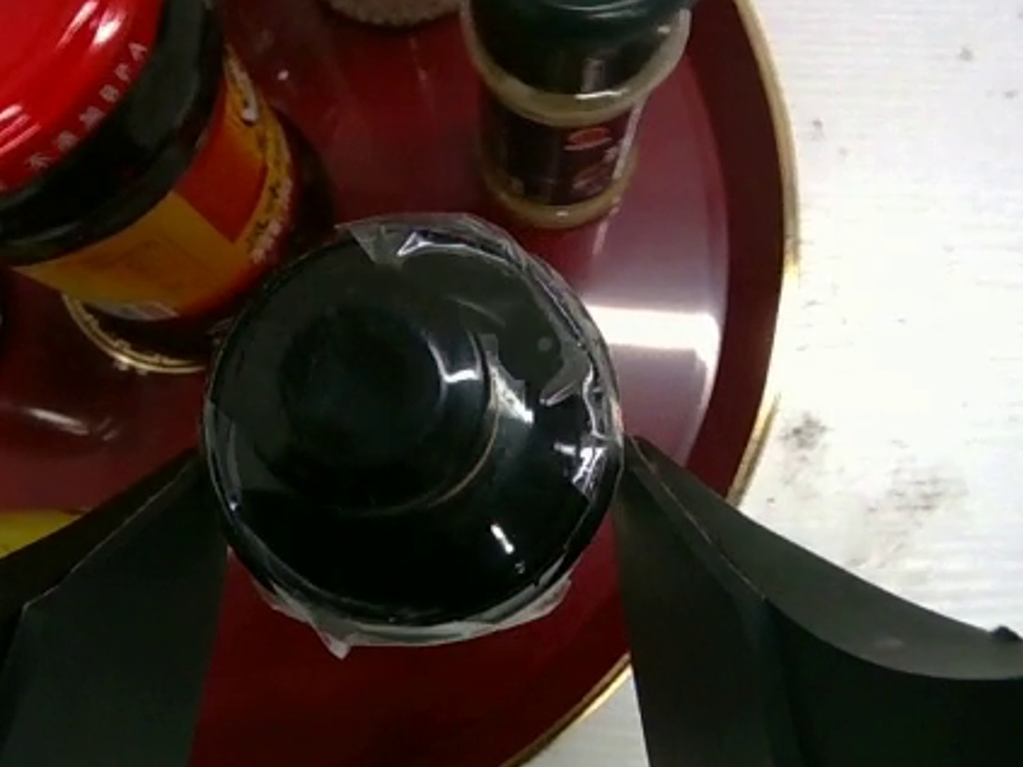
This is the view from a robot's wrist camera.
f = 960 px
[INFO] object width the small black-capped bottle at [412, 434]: 5.4 centimeters.
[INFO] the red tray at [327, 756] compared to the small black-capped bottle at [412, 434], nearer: The small black-capped bottle.
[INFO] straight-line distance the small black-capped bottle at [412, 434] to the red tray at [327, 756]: 14.1 centimeters.
